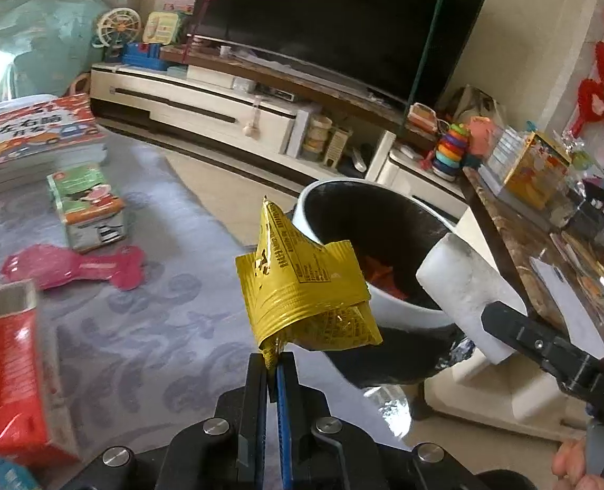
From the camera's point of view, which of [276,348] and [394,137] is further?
[394,137]

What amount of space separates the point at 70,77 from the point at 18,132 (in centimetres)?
136.4

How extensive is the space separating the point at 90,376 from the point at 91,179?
0.559ft

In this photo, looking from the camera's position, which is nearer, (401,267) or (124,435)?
(124,435)

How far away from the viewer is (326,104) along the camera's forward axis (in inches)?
46.37

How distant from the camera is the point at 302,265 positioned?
11.3cm

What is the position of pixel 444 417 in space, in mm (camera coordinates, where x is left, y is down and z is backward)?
(-427, 480, -796)

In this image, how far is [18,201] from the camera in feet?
0.699

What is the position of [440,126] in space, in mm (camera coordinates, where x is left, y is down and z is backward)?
(-621, -539, -1321)

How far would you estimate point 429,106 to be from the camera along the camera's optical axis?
1.257m

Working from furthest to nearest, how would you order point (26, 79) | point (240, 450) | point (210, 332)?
point (26, 79) → point (210, 332) → point (240, 450)

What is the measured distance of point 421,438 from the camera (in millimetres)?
740

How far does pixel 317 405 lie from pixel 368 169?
4.507ft

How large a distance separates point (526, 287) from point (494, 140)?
30.94 inches

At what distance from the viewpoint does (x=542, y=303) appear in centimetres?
52.2

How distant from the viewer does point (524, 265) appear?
24.27 inches

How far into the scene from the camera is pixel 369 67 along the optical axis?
1.223 metres

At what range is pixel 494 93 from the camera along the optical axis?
1.377 m

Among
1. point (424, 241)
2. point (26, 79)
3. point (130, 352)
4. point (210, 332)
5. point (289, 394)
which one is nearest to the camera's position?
point (289, 394)

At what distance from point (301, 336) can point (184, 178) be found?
1203mm

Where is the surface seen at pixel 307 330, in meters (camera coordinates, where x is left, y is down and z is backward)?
(-0.002, 0.030, -0.114)

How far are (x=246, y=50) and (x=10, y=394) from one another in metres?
1.521

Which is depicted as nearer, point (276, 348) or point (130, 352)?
point (276, 348)
